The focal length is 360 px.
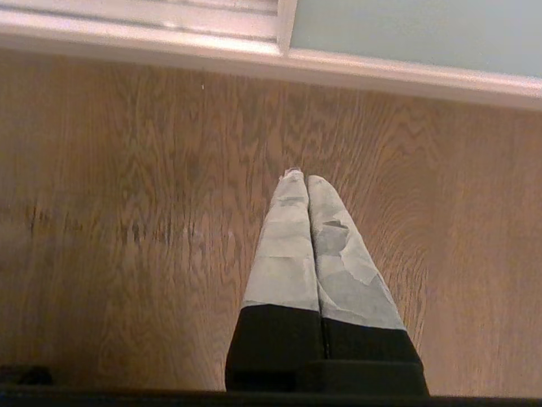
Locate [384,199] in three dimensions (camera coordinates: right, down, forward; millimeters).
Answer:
(194, -6, 622)

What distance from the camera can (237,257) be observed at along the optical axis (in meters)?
0.60

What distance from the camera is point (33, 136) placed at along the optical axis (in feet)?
1.94

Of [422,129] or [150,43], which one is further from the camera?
[422,129]

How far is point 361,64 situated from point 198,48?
25.2 cm

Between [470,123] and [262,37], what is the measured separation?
39.2 cm

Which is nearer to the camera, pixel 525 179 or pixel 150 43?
pixel 150 43

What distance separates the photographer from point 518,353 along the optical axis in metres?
0.64

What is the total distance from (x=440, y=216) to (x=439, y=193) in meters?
0.04

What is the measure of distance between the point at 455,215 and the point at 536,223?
0.504ft

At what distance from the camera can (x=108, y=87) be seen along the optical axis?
23.59 inches

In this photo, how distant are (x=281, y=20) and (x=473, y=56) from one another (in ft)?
0.97

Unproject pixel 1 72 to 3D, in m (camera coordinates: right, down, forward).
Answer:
(-0.446, -0.217, 0.590)

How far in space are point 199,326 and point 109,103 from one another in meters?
0.40

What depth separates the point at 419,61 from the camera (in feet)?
1.84

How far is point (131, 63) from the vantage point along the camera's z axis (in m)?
0.60

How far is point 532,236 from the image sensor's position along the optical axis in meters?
0.64

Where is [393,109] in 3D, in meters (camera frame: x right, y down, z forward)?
(0.212, -0.162, 0.626)

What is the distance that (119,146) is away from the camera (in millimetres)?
597

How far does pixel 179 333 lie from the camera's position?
595 millimetres
